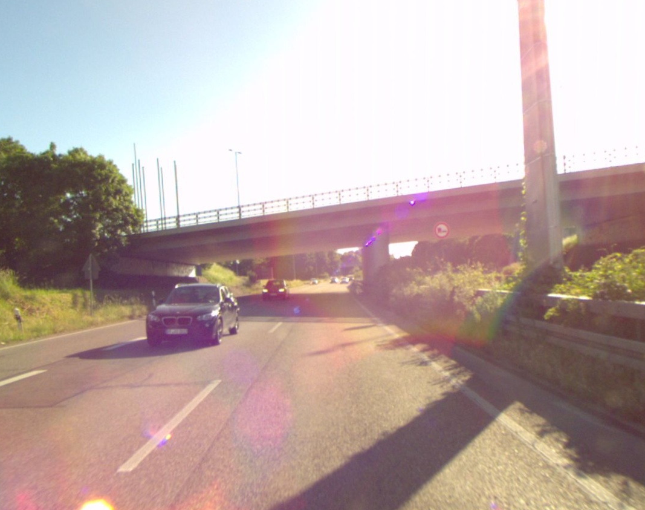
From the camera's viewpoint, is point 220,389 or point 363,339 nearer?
point 220,389

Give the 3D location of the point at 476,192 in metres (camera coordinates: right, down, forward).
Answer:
(10.32, -4.12, 37.30)

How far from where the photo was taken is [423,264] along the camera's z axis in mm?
27558

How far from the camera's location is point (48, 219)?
1742 inches

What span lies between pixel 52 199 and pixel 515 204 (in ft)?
118

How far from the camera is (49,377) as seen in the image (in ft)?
32.8

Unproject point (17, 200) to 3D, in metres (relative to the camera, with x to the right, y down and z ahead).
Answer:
(-25.94, -4.52, 47.19)

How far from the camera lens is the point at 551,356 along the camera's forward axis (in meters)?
8.18

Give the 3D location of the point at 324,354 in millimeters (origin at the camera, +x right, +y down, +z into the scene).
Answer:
(40, 2164, 11703)

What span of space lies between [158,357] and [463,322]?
280 inches

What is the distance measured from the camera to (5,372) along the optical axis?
10.9m

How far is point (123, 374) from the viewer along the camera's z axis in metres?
10.1

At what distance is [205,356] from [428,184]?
1127 inches

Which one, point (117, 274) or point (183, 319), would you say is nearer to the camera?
point (183, 319)

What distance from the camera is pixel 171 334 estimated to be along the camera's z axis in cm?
1266

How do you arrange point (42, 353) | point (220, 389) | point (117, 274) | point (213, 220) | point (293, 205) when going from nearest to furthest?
point (220, 389) → point (42, 353) → point (293, 205) → point (213, 220) → point (117, 274)

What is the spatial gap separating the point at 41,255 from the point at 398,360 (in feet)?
132

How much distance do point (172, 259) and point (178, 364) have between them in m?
64.0

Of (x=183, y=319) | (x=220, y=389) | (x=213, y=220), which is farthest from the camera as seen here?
(x=213, y=220)

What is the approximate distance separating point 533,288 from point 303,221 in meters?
34.8

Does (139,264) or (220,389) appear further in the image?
(139,264)

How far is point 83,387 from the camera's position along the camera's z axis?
895 centimetres

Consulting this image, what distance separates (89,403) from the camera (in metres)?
7.71
